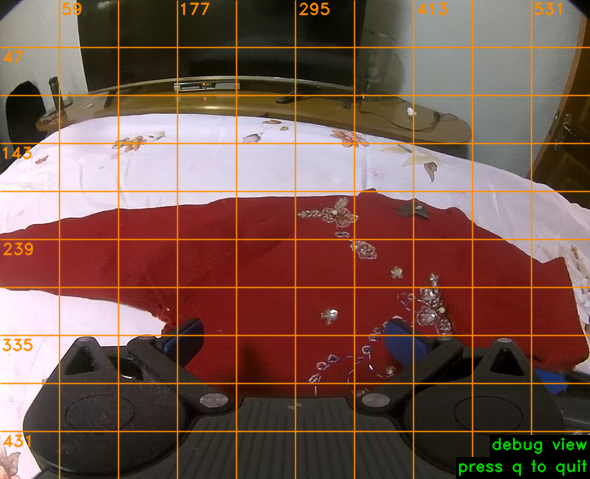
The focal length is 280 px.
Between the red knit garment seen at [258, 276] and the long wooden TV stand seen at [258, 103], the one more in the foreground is the red knit garment.
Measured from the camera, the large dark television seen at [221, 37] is 68.5 cm away.
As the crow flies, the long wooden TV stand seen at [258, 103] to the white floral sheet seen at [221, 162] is 52.4 cm.
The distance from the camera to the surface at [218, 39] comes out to 69.1 cm.
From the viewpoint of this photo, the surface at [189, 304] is 21.1 cm away.
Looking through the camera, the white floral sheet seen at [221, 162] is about 37.2 cm away.
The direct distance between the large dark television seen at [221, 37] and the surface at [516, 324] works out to 103.5 cm.
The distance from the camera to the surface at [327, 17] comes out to 60.0 cm.
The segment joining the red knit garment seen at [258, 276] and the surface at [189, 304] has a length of 6.3 cm.
